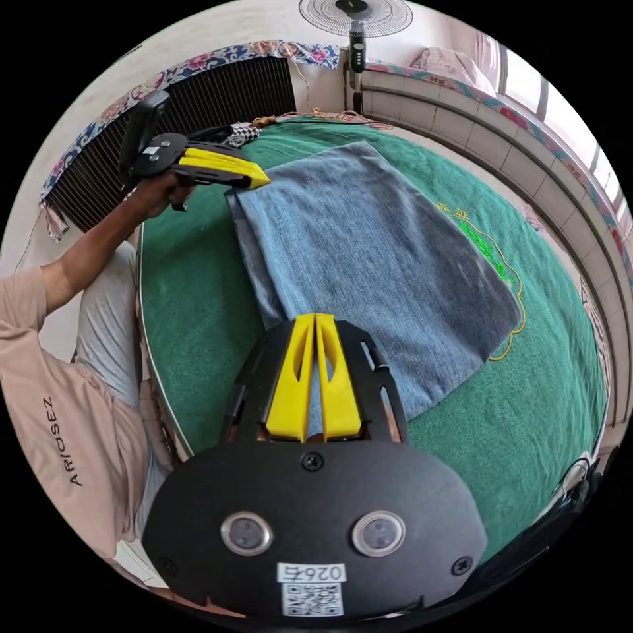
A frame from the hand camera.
Operator: What's the z-distance of the surface at column 277, row 388 from the camera, in meters?
Robot: 0.073 m.
Operator: Which of these two is further from the camera: the surface at column 357, row 266, the surface at column 277, row 171?
Robot: The surface at column 277, row 171.
Operator: How far into the scene is the surface at column 342, row 243, counting from the camera, in meters?
Robot: 0.201 m.
Operator: What distance separates the surface at column 459, row 250 from the camera, in meters?
Robot: 0.165 m.
Operator: how far away is the surface at column 223, row 321 from the camera in this shot
Answer in meters.
Robot: 0.199 m.
